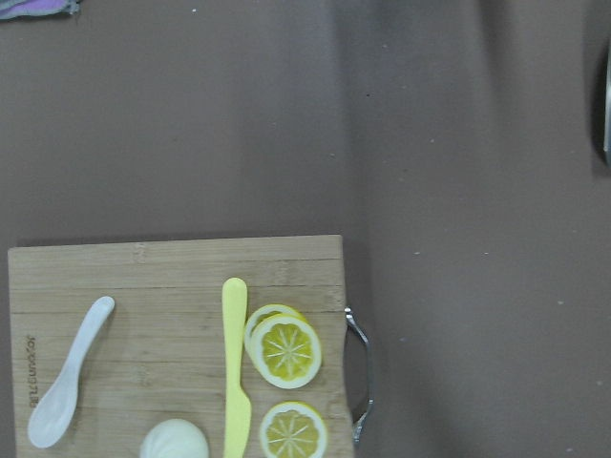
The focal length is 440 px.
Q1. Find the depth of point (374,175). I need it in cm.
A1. 38.3

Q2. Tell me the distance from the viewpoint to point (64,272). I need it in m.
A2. 0.424

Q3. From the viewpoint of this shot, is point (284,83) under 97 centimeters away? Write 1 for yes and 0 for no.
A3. 1

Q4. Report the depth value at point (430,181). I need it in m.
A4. 0.374

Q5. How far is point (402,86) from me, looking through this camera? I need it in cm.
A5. 38.0

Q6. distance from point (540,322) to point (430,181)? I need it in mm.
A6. 144

